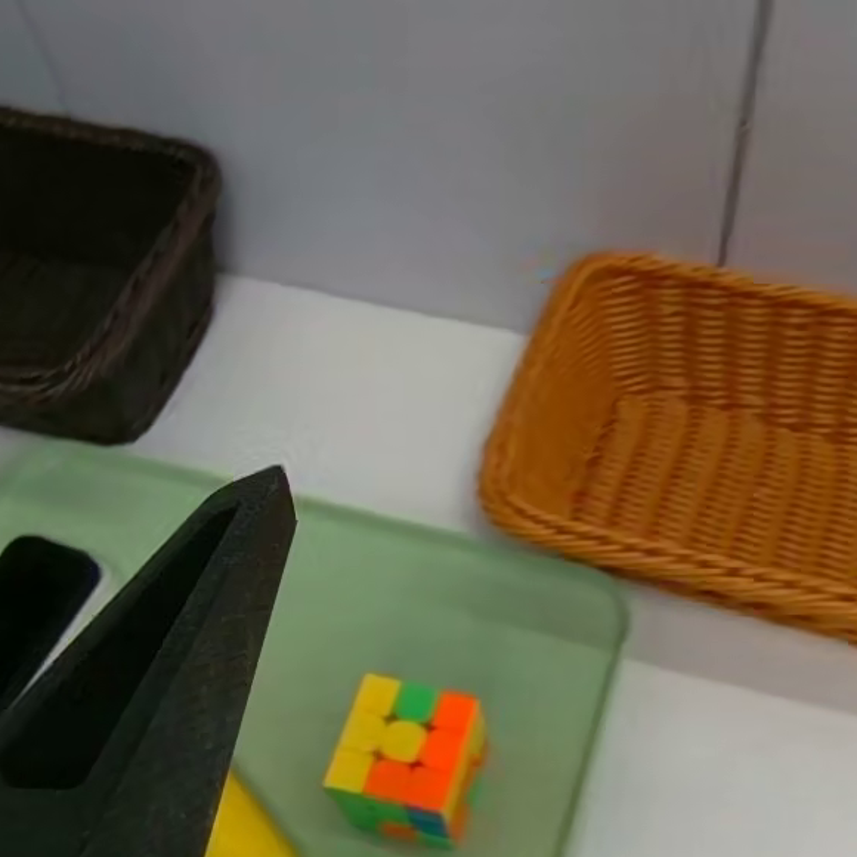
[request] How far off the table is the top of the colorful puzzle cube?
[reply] approx. 5.7 centimeters
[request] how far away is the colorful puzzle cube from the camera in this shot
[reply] approx. 42.6 centimeters
